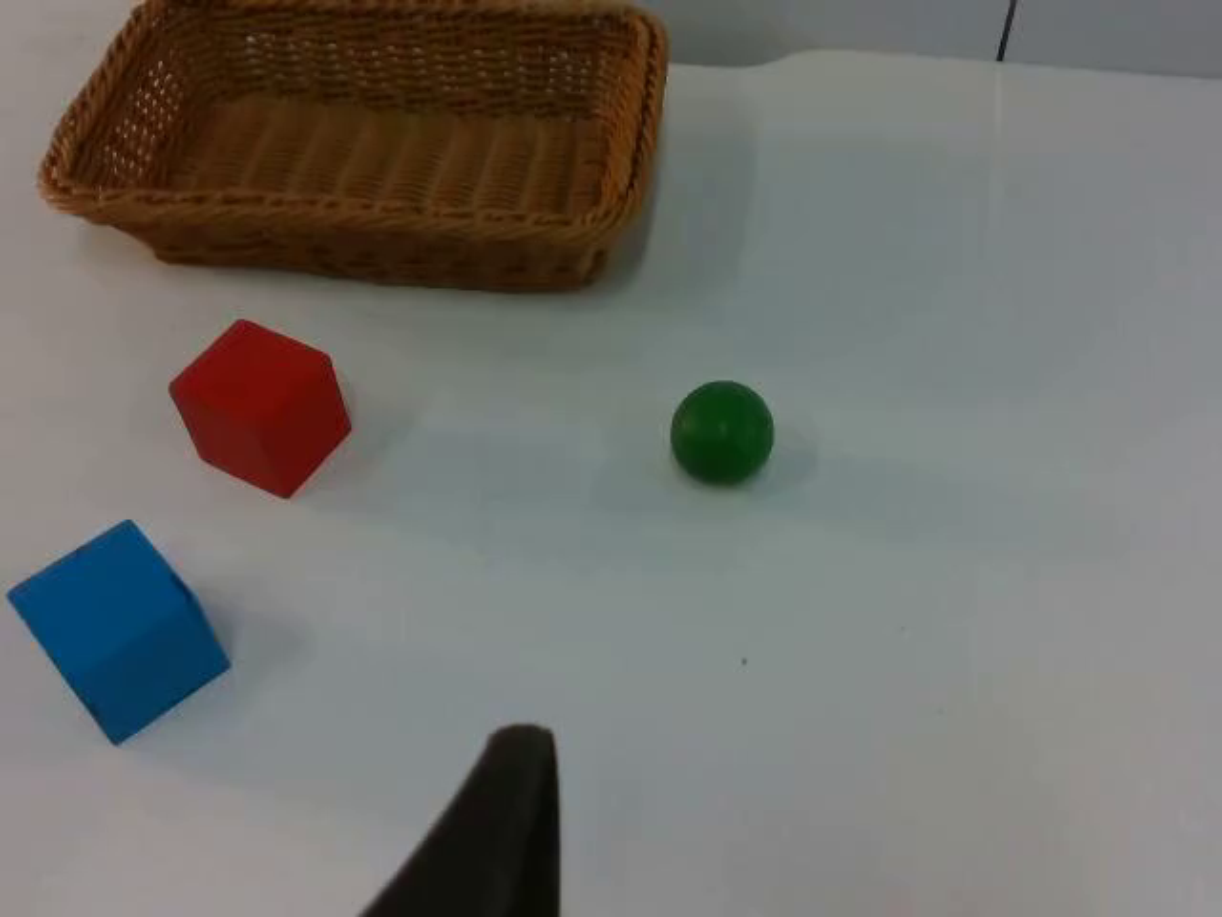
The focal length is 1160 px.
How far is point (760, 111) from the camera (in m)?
0.694
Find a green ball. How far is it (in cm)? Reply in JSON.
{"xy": [722, 430], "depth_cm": 48.4}
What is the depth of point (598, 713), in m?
0.438
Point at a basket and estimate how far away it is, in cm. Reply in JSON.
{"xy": [344, 251], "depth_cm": 58.0}
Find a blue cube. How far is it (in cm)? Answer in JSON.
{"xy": [119, 625], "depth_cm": 41.0}
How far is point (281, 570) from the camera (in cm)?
48.6
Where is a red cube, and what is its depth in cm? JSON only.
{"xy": [262, 405], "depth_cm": 47.7}
